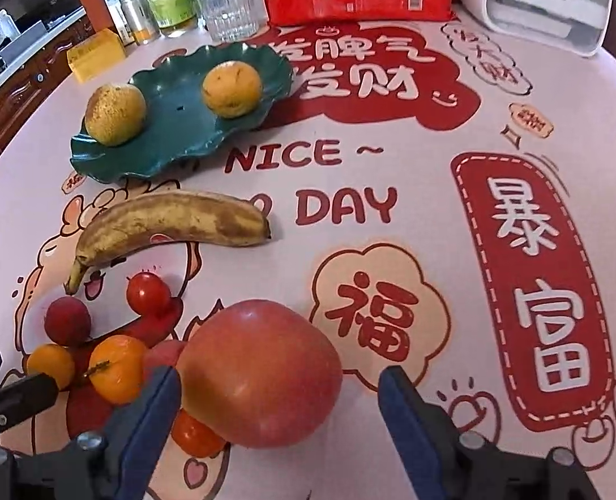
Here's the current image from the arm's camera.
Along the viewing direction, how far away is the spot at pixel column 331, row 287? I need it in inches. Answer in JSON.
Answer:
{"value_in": 7.9}
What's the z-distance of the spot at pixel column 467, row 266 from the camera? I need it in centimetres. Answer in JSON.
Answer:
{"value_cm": 19.9}
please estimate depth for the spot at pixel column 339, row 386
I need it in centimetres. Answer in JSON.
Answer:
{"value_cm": 13.4}
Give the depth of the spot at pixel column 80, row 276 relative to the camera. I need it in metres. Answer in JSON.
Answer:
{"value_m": 0.211}
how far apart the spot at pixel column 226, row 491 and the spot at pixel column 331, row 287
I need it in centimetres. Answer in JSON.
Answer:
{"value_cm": 12.9}
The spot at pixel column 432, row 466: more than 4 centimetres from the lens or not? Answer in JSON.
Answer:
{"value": true}
